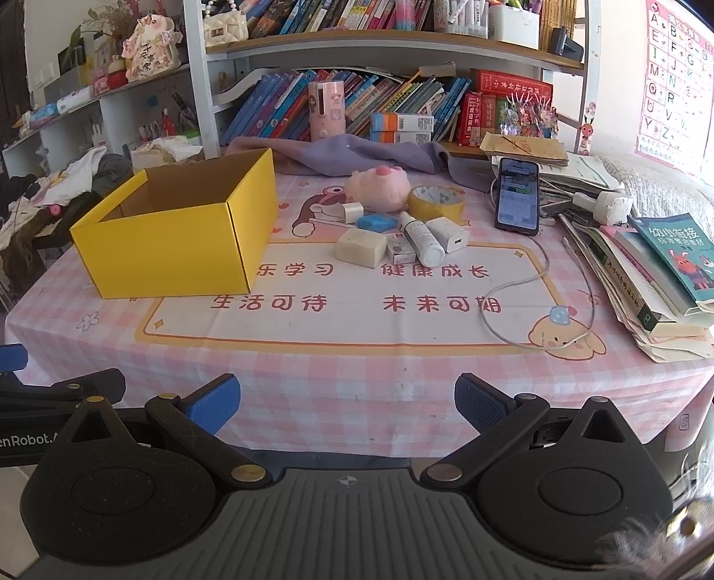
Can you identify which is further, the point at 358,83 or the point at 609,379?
the point at 358,83

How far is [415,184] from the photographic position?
63.9 centimetres

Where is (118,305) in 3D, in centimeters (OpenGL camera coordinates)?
(-30.6, -1.2, -37.4)

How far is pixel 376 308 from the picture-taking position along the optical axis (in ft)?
1.169

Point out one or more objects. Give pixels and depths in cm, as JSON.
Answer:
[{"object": "tabletop", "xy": [357, 357], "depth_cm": 30.7}, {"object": "smartphone", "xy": [517, 198], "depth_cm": 49.1}]

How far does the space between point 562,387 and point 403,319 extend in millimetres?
180

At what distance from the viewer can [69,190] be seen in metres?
0.647

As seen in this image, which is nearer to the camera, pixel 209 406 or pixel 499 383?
pixel 209 406

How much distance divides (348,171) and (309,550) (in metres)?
0.686

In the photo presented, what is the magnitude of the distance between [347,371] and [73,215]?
82.1 centimetres

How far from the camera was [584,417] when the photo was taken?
0.066 meters

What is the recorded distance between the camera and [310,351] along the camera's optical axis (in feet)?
1.030

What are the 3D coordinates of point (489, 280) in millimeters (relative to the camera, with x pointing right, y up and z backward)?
(180, 20, -389)

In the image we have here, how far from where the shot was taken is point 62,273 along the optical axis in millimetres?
448

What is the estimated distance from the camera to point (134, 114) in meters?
0.856

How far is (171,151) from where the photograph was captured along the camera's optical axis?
58.0 cm

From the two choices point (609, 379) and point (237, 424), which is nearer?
point (609, 379)

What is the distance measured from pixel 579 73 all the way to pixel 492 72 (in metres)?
0.235
